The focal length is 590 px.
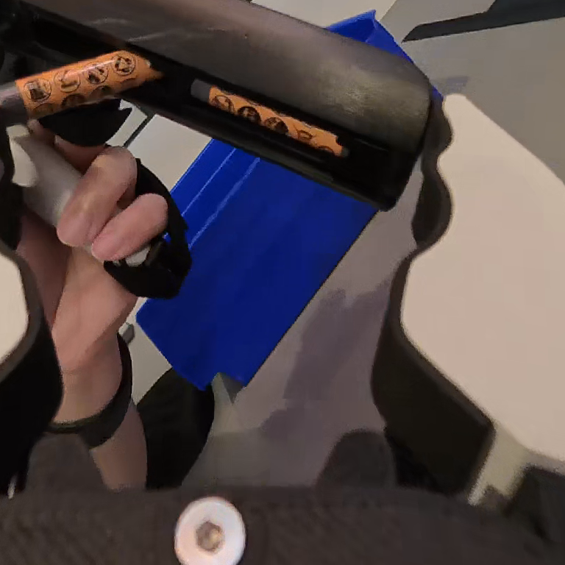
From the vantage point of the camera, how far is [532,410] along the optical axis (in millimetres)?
73

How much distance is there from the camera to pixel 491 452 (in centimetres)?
7.1

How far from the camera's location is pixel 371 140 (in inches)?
4.96

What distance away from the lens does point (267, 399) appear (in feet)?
1.436

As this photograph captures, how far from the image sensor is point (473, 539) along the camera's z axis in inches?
2.34

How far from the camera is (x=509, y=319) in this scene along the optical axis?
0.081 meters

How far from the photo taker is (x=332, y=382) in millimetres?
390

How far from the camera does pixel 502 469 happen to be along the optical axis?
71 millimetres
